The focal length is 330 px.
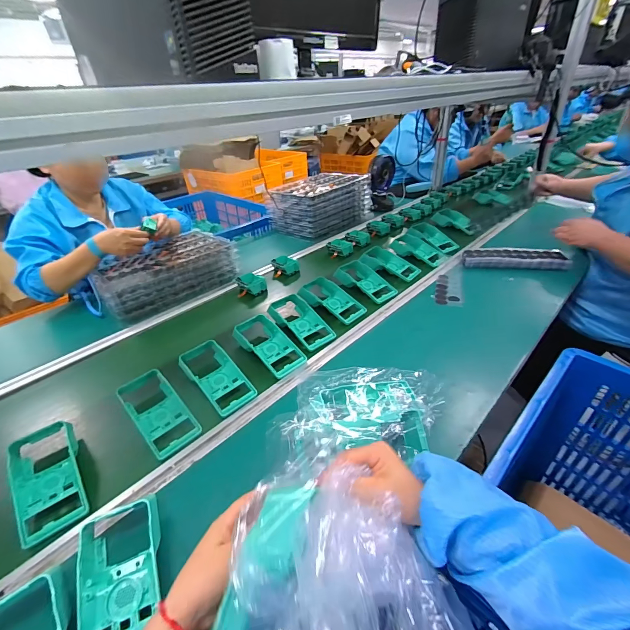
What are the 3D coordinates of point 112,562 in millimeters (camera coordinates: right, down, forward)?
(-257, 315, 418)

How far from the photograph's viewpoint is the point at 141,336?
2.808 ft

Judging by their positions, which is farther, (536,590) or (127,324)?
(127,324)

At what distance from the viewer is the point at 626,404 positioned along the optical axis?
585 mm

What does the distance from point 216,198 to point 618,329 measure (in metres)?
1.845

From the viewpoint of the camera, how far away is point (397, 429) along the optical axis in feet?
1.568

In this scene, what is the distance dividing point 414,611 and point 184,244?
1044mm

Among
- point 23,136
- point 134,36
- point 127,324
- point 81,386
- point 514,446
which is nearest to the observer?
point 23,136

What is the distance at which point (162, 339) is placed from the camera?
2.838 ft

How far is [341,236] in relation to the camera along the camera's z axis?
124.0 cm

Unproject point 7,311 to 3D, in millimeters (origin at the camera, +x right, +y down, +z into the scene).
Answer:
(-1470, -15, 1570)

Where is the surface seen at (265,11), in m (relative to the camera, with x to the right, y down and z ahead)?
(-0.108, -0.664, 0.719)

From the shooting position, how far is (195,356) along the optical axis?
71.2cm

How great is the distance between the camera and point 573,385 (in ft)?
2.096

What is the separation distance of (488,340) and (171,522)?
712mm

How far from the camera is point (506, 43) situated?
107.6cm

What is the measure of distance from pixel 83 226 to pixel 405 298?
97.3cm

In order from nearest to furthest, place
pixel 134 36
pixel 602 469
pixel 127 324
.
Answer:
pixel 134 36
pixel 602 469
pixel 127 324

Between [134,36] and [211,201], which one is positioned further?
[211,201]

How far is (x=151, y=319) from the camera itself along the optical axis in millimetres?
891

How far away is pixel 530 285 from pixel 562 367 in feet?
1.459

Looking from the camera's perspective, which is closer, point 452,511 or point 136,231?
point 452,511

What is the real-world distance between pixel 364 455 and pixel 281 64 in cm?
57.6
